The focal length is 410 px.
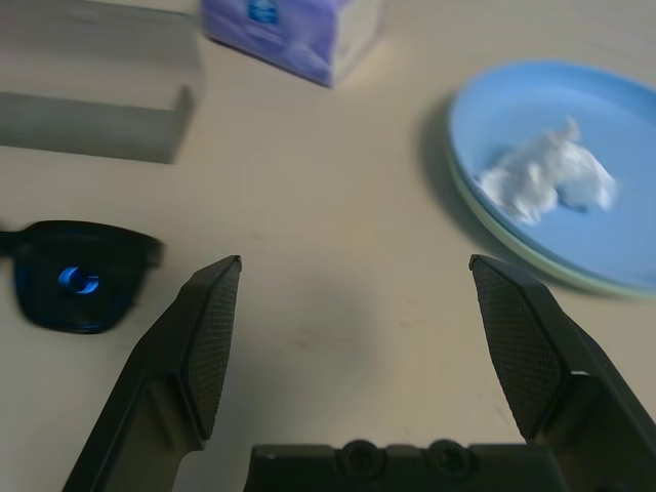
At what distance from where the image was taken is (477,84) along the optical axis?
10.94 inches

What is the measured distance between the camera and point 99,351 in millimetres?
195

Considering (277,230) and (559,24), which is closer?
(277,230)

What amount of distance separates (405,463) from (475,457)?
0.01 metres

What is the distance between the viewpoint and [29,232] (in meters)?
0.21

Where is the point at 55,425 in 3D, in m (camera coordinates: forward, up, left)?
(0.177, -0.080, 0.117)

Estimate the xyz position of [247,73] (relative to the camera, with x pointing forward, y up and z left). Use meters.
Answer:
(0.321, 0.138, 0.059)

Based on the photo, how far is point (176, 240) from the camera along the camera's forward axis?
232 millimetres

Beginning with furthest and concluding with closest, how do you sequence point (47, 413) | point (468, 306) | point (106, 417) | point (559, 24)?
point (559, 24)
point (468, 306)
point (47, 413)
point (106, 417)

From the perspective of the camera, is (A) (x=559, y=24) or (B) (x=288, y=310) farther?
(A) (x=559, y=24)

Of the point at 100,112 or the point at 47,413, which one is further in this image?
the point at 100,112

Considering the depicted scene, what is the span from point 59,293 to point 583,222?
0.988 feet

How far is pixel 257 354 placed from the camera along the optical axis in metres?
0.20

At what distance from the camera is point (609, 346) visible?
214mm

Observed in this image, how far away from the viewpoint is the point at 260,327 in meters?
0.21

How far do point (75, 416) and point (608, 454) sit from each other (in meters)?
0.20

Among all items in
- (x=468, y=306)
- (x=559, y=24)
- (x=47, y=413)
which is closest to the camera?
(x=47, y=413)

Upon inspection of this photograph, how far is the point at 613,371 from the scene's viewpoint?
0.08 m

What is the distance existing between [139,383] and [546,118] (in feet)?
1.07

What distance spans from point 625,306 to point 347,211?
16.9 centimetres

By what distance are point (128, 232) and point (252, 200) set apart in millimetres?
74

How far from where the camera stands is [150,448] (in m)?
0.07

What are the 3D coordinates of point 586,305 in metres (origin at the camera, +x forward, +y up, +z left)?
(0.226, -0.034, -0.151)
